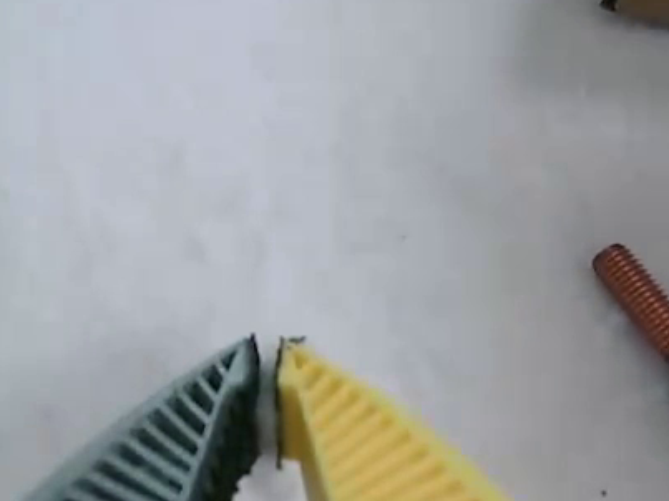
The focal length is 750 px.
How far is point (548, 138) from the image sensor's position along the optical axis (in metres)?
0.199

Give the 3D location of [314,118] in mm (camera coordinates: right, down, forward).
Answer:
(-5, -36, 205)

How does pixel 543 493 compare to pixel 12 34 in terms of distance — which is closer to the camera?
pixel 543 493

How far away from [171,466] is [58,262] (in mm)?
107

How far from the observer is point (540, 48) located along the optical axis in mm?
212

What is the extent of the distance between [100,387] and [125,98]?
8.3cm

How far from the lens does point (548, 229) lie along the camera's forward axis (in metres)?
0.188

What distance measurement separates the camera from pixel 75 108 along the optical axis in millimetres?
210

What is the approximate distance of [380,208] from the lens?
0.192 m

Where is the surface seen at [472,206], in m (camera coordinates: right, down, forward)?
(0.035, -0.011, 0.191)

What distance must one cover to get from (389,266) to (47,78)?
115 mm

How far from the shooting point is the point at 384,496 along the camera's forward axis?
9.8 cm

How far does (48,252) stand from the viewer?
0.191 meters

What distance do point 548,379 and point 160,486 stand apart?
105 mm

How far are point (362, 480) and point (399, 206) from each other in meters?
0.101

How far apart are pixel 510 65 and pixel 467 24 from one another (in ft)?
0.062

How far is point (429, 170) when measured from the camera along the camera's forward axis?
0.196 meters

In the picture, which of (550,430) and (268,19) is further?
(268,19)

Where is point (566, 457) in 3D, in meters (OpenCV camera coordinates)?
(0.050, 0.044, 0.166)

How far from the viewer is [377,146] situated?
0.656 feet
